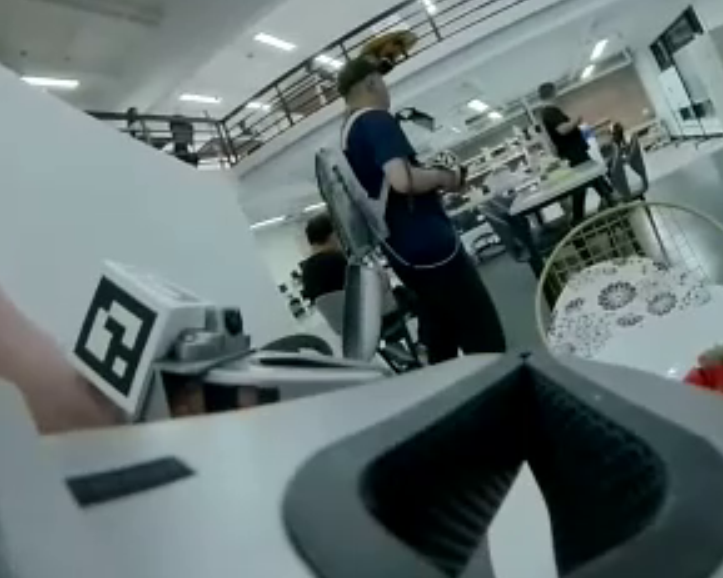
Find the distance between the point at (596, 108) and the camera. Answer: Roughly 3.77 m.
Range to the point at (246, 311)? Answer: Roughly 3.68 m.
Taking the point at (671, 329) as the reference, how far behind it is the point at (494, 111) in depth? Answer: Roughly 3.95 m.
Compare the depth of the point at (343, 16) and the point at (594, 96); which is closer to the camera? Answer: The point at (594, 96).
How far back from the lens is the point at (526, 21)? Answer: Roughly 3.39 m.
